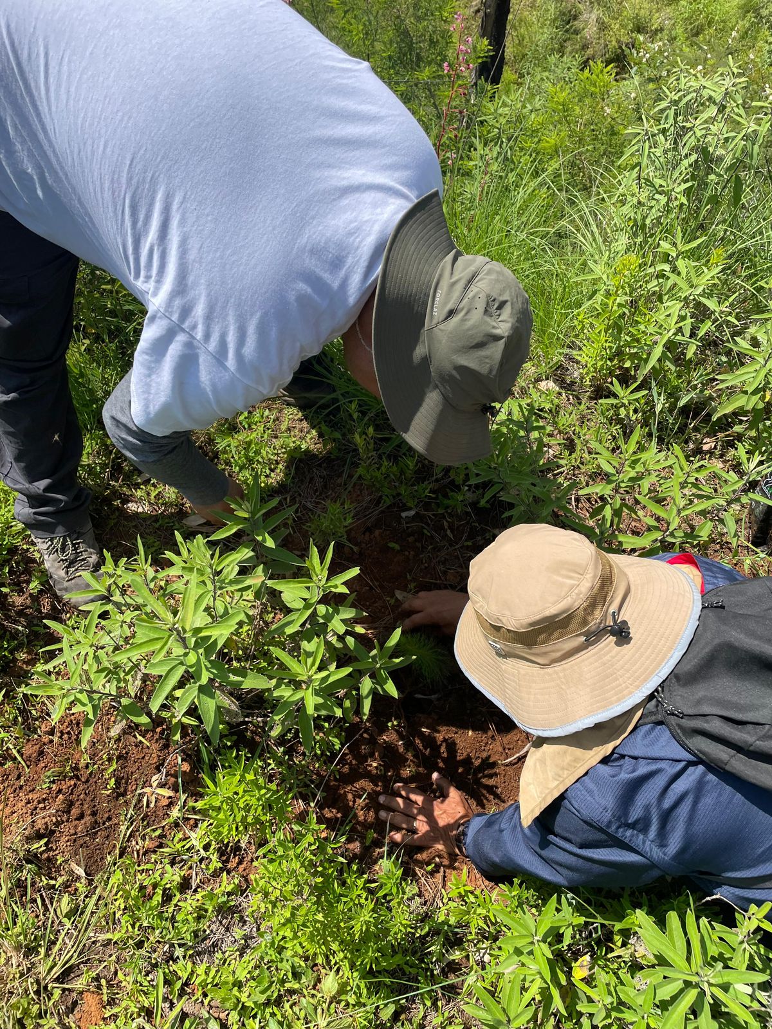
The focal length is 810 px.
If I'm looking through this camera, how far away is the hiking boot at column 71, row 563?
155.6 cm

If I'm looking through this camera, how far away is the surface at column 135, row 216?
95.5 cm

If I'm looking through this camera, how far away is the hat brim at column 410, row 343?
105.7 cm

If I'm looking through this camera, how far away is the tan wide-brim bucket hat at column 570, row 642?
96.6 cm

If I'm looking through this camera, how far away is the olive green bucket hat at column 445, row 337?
102.9 cm

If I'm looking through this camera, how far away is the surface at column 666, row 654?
98.0 cm

